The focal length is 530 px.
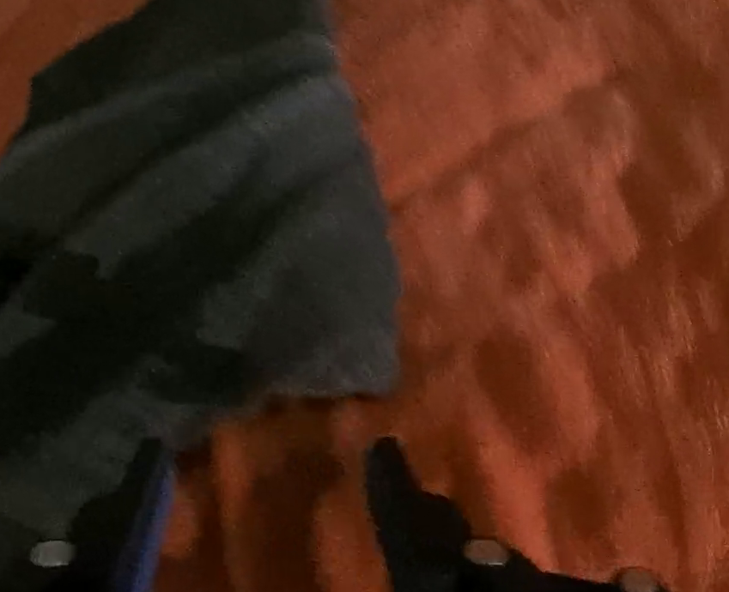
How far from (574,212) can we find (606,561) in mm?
98

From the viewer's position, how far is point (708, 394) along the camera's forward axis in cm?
11.7

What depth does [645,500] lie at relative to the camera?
116 millimetres

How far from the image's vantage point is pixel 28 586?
0.191ft

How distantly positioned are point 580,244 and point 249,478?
0.129 metres

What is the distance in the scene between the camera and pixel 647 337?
0.130m

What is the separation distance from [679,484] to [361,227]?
119mm

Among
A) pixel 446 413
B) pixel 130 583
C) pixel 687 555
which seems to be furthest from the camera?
pixel 446 413

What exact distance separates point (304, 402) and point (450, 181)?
0.086 m

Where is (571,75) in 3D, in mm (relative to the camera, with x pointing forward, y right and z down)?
(162, 74, -75)

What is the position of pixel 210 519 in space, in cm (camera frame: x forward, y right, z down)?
(16.9, -5.2, 7.9)

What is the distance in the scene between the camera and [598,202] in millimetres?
148

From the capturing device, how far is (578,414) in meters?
0.131

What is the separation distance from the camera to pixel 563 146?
0.515ft

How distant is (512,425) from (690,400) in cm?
5.1

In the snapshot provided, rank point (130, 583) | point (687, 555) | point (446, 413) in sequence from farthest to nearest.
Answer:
point (446, 413)
point (687, 555)
point (130, 583)

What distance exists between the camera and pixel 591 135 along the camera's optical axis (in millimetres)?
154

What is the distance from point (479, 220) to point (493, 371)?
0.047m

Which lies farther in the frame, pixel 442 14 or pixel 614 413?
pixel 442 14

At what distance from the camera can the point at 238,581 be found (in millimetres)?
157

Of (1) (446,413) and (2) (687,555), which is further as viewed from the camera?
(1) (446,413)

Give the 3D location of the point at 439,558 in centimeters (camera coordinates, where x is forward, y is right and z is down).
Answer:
(7.9, 1.4, 4.3)
